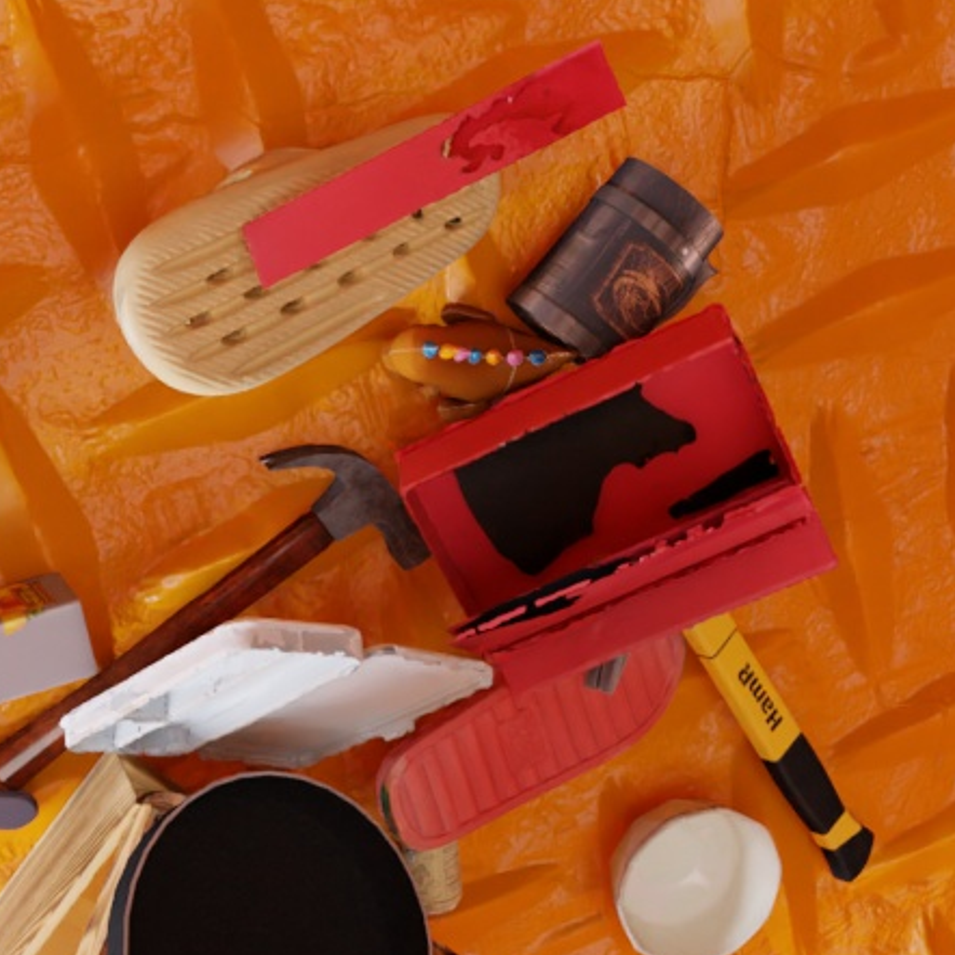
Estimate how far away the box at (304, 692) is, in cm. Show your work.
Opposite edges: (63, 730), (490, 670)
Physical size parallel to the image plane ≈ 25.0 cm
Size in pixels = √((490 - 63)² + (730 - 670)²) = 431 px
Focal length ≈ 1980 px
Depth = focal length × physical size / size in pixels = 1980 × 25.0 / 431 = 114.8 cm
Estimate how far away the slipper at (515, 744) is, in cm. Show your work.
Opposite edges: (382, 812), (686, 651)
Physical size parallel to the image plane ≈ 22.0 cm
Size in pixels = √((686 - 382)² + (812 - 651)²) = 344 px
Depth = focal length × physical size / size in pixels = 1980 × 22.0 / 344 = 126.6 cm
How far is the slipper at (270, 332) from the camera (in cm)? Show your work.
Opposite edges: (162, 384), (498, 175)
Physical size parallel to the image plane ≈ 22.4 cm
Size in pixels = √((498 - 162)² + (384 - 175)²) = 396 px
Depth = focal length × physical size / size in pixels = 1980 × 22.4 / 396 = 112.0 cm
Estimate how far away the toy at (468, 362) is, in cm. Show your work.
Opposite edges: (383, 355), (577, 361)
Physical size parallel to the image plane ≈ 11.3 cm
Size in pixels = √((577 - 383)² + (361 - 355)²) = 194 px
Depth = focal length × physical size / size in pixels = 1980 × 11.3 / 194 = 115.3 cm
